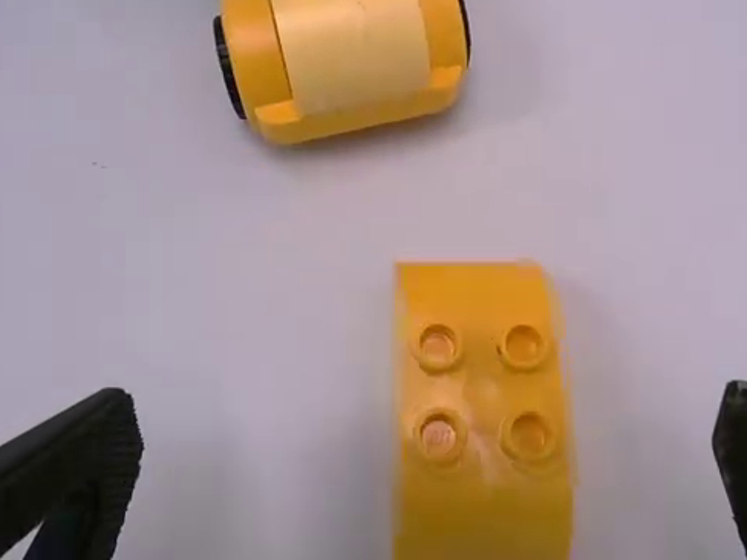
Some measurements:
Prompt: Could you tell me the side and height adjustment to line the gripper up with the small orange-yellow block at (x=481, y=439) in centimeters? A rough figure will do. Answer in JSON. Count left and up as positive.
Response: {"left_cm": -1, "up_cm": -1}

